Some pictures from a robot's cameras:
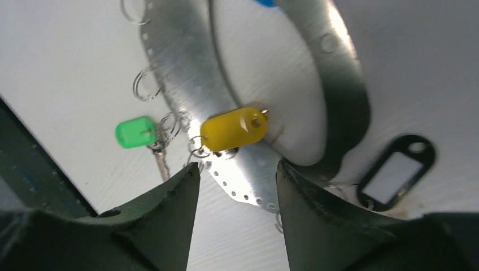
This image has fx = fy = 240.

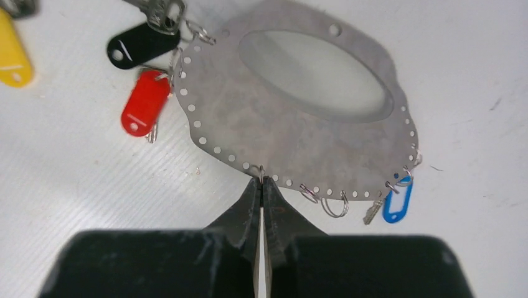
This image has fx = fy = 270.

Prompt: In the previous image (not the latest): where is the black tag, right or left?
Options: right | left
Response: right

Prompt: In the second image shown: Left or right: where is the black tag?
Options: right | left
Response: left

